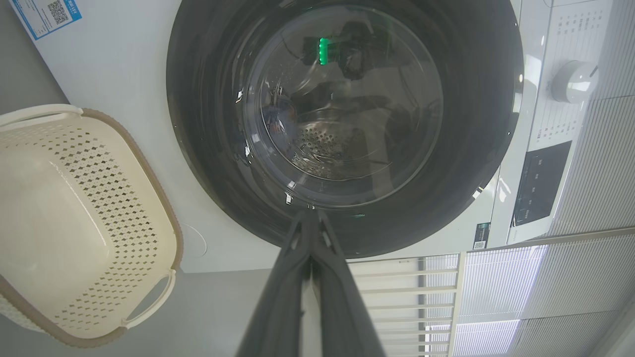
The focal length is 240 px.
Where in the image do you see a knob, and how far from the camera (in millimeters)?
[576,82], 294 millimeters

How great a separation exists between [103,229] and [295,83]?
0.428 m

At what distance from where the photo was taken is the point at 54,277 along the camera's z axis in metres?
0.341

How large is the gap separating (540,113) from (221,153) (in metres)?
0.465

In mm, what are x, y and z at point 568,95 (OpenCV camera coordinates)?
(335, -103, 303)

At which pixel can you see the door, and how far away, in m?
(472, 123), 0.314 m

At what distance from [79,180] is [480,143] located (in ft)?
2.047

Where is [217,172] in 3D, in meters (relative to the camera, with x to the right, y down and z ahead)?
(-0.154, 0.000, 0.375)

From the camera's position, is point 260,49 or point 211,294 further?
point 211,294

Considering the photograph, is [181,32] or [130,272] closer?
[181,32]

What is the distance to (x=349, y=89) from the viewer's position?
1.202 feet

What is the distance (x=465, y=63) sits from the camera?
297 mm

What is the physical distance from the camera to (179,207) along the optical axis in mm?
473

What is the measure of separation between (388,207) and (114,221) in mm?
482

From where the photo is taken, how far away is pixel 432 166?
360 mm

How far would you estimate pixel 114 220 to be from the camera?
42.0 cm

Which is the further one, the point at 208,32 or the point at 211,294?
the point at 211,294

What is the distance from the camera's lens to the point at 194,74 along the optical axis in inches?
12.50

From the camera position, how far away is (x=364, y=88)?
1.190 ft
